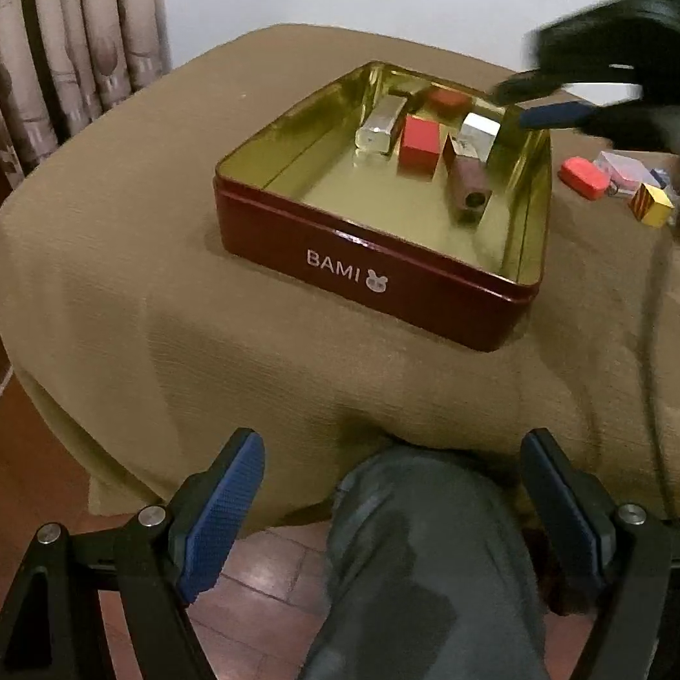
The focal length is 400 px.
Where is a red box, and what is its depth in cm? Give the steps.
Pixel: (418, 145)
Opposite edges: (400, 143), (441, 152)
Apparent span = sqrt((441 - 400)**2 + (152 - 143)**2) = 42 px
Actual span ~ 3.1 cm
Depth = focal length * actual span / apparent span = 400 * 3.1 / 42 = 29.5 cm
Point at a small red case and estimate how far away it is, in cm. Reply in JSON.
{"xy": [446, 98], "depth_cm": 31.3}
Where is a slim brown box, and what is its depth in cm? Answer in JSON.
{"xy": [467, 190], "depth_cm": 25.5}
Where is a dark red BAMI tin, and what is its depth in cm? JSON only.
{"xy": [371, 270], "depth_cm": 17.9}
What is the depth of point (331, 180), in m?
0.264
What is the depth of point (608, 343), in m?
0.218
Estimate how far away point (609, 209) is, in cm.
30.9
